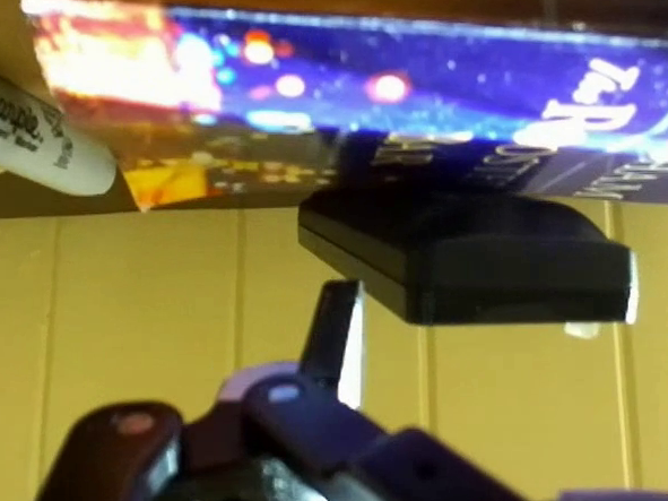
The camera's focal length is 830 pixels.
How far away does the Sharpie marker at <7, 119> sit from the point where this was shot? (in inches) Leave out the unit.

8.3

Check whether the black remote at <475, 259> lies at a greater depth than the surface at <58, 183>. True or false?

false

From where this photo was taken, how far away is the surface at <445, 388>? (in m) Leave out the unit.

0.355

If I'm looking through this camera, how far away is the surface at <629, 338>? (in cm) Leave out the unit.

35.0

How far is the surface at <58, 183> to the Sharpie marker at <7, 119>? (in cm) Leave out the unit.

3.5

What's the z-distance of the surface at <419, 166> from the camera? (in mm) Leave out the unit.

191

